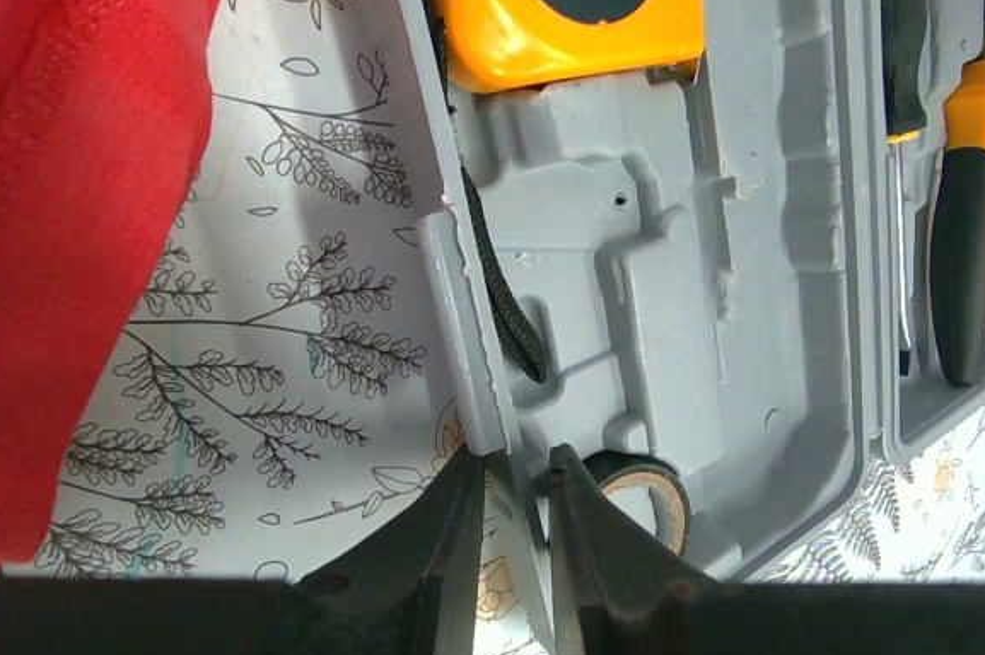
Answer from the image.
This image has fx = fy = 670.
<question>Which side of the screwdriver at <910, 14> do I put my fingers on to slide it closer to the gripper, left or right, in the camera view?</question>
<answer>right</answer>
<question>Would it be wrong to say the gripper is to the right of the screwdriver at <910, 14> in the wrist camera image?</question>
<answer>yes</answer>
